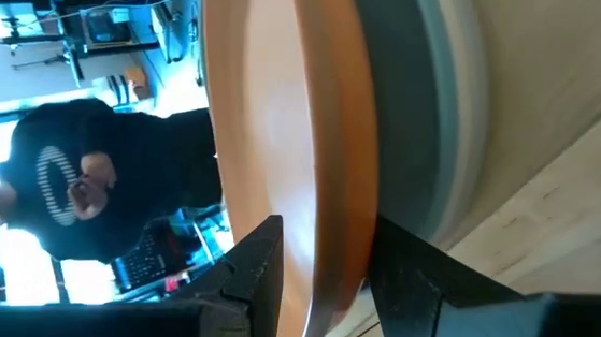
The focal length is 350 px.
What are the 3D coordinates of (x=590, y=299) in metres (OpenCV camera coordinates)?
(0.030, 0.014, 0.037)

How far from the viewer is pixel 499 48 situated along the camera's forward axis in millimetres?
113

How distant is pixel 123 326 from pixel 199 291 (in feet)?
0.086

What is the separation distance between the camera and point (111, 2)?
10.153 ft

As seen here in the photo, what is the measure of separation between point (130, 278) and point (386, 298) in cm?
247.8

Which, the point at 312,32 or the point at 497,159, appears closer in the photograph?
the point at 312,32

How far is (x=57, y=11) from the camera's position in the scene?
2.904 m

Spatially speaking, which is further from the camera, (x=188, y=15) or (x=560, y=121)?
(x=188, y=15)

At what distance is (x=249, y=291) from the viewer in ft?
0.197

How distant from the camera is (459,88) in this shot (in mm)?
109

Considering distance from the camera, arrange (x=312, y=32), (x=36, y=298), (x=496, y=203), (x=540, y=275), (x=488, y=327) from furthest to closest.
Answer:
(x=36, y=298), (x=540, y=275), (x=496, y=203), (x=312, y=32), (x=488, y=327)

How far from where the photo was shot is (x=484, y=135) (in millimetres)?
117

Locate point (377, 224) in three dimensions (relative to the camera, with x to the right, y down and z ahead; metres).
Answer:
(0.021, 0.015, 0.095)

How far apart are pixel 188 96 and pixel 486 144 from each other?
4044 millimetres

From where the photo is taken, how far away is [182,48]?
11.732 feet

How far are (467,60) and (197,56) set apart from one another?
3.537 meters

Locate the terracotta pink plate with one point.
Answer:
(296, 137)

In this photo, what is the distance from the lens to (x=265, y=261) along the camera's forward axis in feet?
0.237
